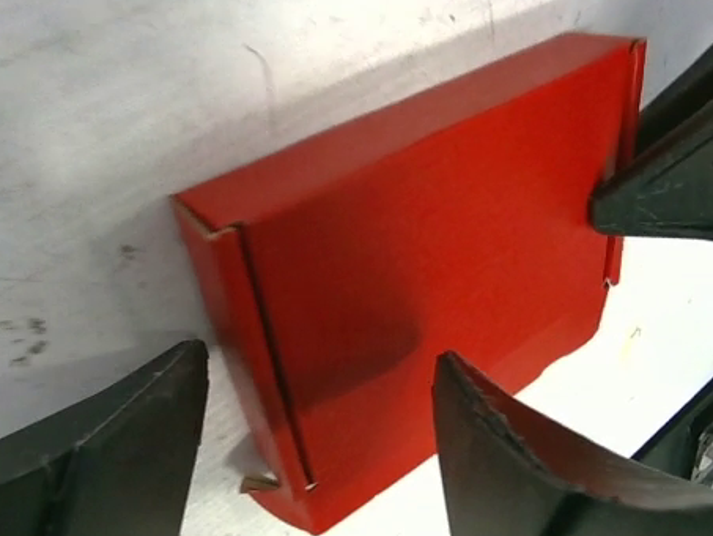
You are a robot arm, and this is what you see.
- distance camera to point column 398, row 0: 0.146 metres
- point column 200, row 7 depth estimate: 0.120 metres
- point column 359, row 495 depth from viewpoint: 0.164 metres
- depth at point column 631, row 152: 0.181 metres
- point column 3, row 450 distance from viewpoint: 0.082 metres
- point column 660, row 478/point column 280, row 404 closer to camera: point column 660, row 478
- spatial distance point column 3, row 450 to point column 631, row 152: 0.171 metres
